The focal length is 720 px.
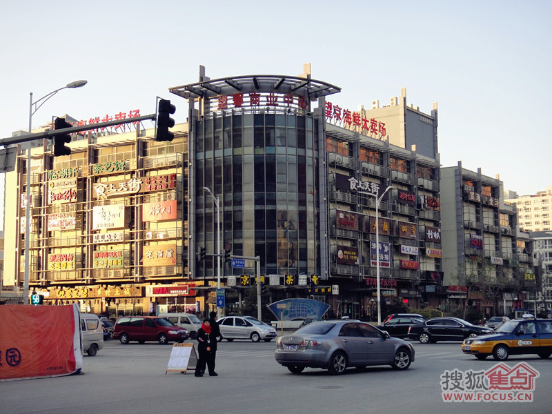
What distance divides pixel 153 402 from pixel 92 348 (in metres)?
17.7

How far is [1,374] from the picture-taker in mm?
19172

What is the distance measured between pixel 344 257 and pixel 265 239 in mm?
9680

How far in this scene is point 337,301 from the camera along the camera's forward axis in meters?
75.6

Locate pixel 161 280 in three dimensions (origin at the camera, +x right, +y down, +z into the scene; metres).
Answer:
(-12.24, 7.83, 76.44)

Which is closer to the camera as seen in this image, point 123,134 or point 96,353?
point 96,353

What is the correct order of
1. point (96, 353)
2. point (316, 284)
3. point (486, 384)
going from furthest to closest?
point (316, 284) > point (96, 353) > point (486, 384)

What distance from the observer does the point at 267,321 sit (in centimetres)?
6581

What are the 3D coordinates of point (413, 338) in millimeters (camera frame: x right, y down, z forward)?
(7526, 7187, 39219)

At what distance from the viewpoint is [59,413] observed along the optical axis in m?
12.6

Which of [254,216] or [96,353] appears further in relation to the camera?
[254,216]

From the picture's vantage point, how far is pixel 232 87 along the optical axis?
7256cm

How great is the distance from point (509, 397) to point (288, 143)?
2307 inches

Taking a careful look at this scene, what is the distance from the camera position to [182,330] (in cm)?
4184

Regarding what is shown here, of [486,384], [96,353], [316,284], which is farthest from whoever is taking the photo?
[316,284]

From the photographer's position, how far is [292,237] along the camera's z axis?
232ft

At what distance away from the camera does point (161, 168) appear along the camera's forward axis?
253 feet

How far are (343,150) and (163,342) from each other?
4154 cm

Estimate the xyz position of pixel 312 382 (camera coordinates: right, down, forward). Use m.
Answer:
(0.87, 4.21, 17.19)

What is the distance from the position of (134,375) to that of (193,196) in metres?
52.8

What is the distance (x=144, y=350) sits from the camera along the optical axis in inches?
1388

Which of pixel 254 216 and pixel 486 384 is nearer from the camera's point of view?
pixel 486 384

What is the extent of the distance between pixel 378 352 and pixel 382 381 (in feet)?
9.34
